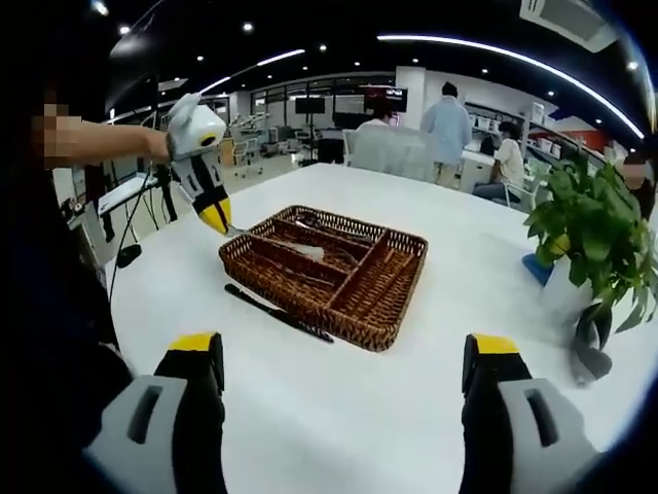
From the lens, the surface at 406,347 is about 0.271 m away.
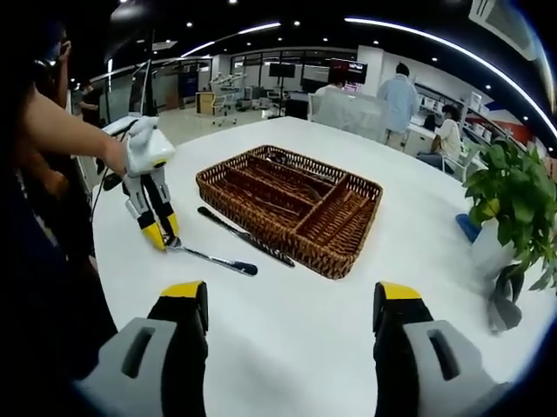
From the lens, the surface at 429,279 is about 0.243 m away.
